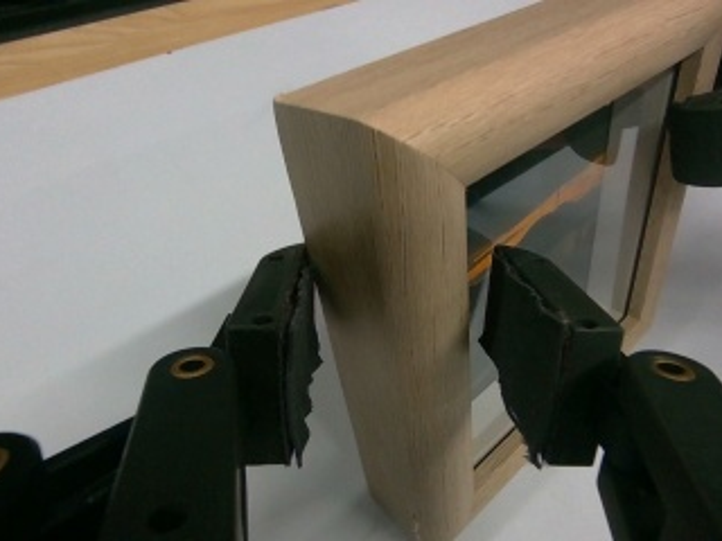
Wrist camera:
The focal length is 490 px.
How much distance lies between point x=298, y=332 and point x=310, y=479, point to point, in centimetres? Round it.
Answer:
9 cm.
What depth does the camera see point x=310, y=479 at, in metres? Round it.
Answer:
0.15 m.
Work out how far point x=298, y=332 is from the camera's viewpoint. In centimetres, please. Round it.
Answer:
8 cm.
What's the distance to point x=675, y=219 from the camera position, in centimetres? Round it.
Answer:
15 cm.
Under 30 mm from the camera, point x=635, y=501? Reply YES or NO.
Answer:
NO.
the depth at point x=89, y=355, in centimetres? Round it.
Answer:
17 cm.
